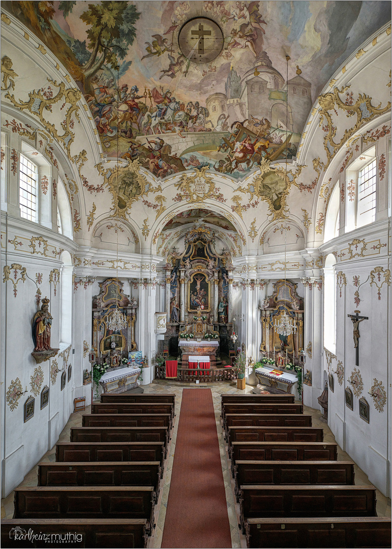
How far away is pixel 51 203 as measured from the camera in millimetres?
9227

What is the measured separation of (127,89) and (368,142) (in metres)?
8.39

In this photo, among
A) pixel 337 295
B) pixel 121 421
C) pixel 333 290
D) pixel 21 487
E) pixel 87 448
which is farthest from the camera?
pixel 333 290

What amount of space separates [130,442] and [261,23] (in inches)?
479

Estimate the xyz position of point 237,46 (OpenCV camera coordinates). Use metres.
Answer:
(1.31, -7.27, 8.66)

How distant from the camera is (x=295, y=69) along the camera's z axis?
8.96m

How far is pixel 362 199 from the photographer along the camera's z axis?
9.30 m

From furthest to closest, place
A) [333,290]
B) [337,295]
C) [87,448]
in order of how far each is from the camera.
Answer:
[333,290]
[337,295]
[87,448]

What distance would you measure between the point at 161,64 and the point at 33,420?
11951 mm

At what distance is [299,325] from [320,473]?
26.2 feet

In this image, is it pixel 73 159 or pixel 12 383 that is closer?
pixel 12 383

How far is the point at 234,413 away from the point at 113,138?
11.8 metres

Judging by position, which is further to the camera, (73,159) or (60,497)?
(73,159)

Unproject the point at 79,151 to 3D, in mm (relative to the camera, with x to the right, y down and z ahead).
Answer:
(-4613, -4865, 10766)

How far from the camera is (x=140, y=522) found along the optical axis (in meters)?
4.48

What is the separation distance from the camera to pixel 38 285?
8.18 meters

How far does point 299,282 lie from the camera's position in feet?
46.2

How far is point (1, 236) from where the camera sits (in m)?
6.54

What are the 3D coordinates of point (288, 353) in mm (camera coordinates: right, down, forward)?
(4797, 4072, 14086)

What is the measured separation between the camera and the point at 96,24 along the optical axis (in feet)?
25.4

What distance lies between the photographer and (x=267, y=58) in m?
8.87

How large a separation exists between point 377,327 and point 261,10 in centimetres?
940
